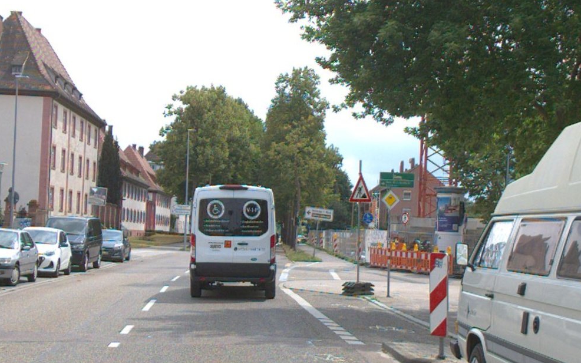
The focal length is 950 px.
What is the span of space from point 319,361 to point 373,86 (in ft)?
29.7

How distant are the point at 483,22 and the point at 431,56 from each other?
3.77 m

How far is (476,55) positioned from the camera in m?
19.8

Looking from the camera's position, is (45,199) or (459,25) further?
(45,199)

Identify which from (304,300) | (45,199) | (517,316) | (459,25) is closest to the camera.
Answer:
(517,316)

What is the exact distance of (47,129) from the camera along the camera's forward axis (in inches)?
3050

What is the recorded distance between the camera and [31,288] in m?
24.2

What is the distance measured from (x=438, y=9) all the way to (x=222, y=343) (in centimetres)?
897

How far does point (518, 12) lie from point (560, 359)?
12946 millimetres

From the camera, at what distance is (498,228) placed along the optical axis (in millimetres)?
9109

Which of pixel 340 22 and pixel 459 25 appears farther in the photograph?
pixel 340 22

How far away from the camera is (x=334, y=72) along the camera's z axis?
71.0 feet

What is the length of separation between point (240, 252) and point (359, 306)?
9.90ft

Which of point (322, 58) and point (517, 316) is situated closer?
point (517, 316)

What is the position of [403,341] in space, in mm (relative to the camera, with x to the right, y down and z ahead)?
(1588, 2155, 13435)

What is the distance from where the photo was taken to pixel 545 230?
26.3 ft

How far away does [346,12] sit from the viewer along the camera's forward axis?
20.3 meters

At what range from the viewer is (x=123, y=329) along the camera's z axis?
14.7 m

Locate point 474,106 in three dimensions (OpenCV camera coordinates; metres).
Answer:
(3.85, -1.49, 20.30)

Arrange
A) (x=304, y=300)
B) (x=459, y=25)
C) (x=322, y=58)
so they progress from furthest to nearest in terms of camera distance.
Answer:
1. (x=304, y=300)
2. (x=322, y=58)
3. (x=459, y=25)

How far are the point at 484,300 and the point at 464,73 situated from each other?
12.5 metres

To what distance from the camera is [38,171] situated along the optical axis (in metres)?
77.3

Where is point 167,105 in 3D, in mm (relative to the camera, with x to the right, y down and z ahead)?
(-10043, -5921, 77667)
